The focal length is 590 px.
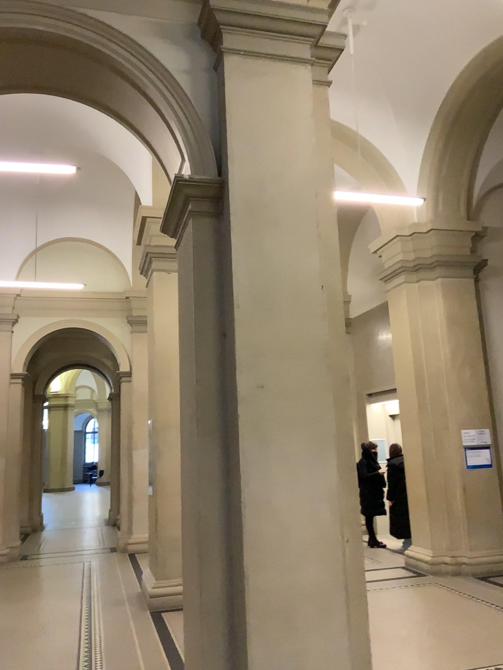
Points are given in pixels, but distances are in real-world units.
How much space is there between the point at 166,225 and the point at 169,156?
803 millimetres

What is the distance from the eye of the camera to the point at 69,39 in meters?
3.36

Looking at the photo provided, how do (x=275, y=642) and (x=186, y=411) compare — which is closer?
(x=275, y=642)

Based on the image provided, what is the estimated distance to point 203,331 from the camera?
320cm

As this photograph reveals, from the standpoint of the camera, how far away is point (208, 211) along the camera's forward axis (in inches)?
130

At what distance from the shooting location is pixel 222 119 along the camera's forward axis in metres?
3.35

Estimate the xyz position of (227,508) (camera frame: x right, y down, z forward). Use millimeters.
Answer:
(-122, 906, 3097)

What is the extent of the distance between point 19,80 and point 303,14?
5.92 feet

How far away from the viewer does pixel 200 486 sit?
3.16 meters

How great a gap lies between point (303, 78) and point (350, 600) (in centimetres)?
297

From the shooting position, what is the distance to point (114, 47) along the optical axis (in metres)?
3.39

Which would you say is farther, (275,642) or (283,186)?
(283,186)

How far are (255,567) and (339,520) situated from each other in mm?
505

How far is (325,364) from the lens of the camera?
10.4ft

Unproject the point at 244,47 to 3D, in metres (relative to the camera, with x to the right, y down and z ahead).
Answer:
(-0.04, -1.66, 3.39)

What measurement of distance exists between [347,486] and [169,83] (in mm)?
2513

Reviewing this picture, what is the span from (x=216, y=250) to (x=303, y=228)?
19.6 inches

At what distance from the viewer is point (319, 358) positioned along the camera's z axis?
3.17 meters

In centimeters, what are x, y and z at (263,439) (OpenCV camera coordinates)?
(6, 53, 302)

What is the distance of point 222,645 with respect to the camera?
2981 mm
